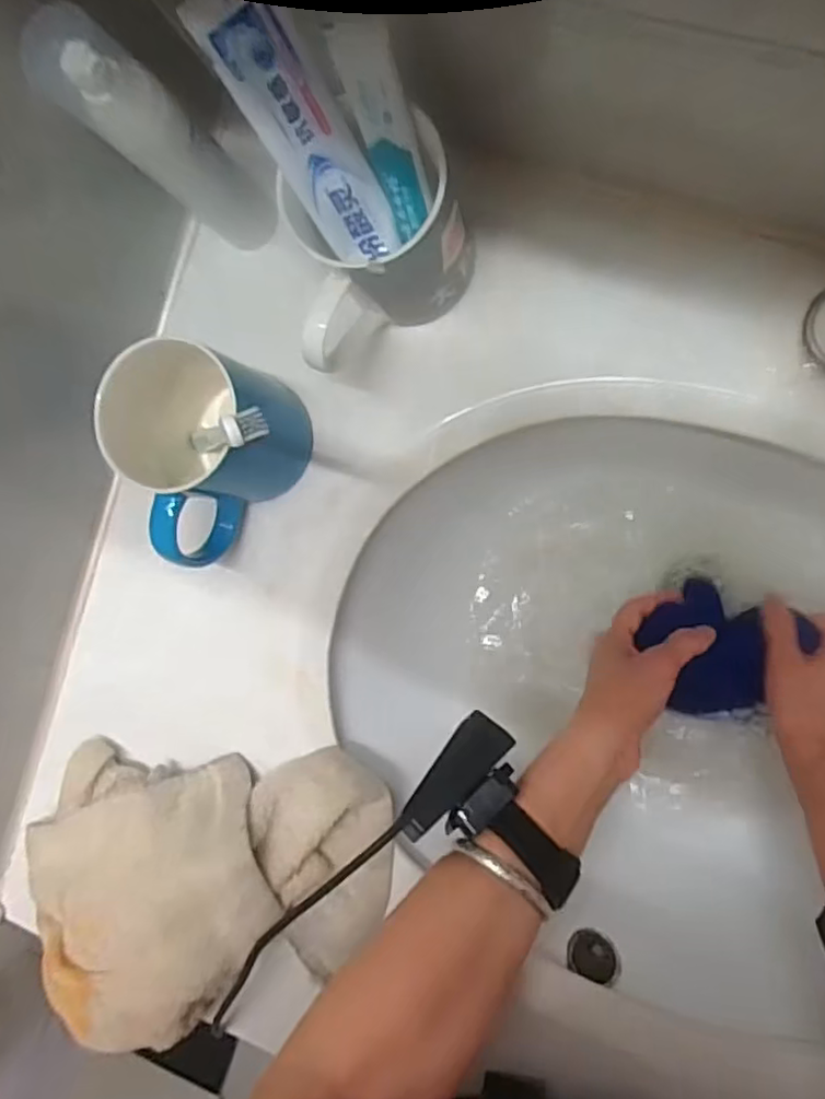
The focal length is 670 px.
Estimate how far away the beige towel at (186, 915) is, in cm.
40.2
